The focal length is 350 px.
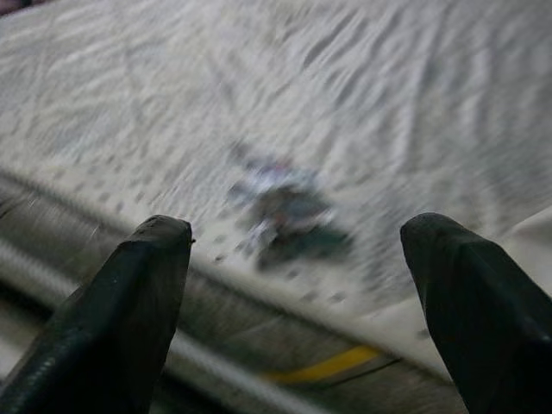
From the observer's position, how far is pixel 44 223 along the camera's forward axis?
0.275 m

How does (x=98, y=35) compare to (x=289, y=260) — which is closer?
(x=289, y=260)

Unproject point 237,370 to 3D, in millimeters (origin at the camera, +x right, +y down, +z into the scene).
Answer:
(-26, 112, 237)

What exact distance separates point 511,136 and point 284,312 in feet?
0.923

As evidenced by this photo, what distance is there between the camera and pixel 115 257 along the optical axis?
0.069m

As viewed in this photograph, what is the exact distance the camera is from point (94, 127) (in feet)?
1.120

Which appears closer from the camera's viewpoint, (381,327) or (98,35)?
(381,327)

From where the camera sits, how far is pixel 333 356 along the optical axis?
202 millimetres

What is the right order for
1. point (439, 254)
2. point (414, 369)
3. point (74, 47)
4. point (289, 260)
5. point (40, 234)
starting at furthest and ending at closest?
point (74, 47)
point (40, 234)
point (289, 260)
point (414, 369)
point (439, 254)

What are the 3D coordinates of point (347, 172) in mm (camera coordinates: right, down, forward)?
(60, -28, 293)

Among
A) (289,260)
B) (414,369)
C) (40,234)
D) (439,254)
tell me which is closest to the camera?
(439,254)

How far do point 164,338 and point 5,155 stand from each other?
12.87 inches

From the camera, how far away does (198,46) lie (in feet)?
1.560

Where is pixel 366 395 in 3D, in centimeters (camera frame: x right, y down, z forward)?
(5.1, 10.9, 19.9)

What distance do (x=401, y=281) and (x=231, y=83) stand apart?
0.291 metres

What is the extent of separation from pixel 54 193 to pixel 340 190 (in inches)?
9.09

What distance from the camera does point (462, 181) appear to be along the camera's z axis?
286 mm

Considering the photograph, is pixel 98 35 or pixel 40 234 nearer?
pixel 40 234

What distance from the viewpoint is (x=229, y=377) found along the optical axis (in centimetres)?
24.3

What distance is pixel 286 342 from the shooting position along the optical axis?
0.212m

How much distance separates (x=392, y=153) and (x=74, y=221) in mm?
269

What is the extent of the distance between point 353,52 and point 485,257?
1.471 ft

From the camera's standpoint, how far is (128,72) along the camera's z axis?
42.2 cm
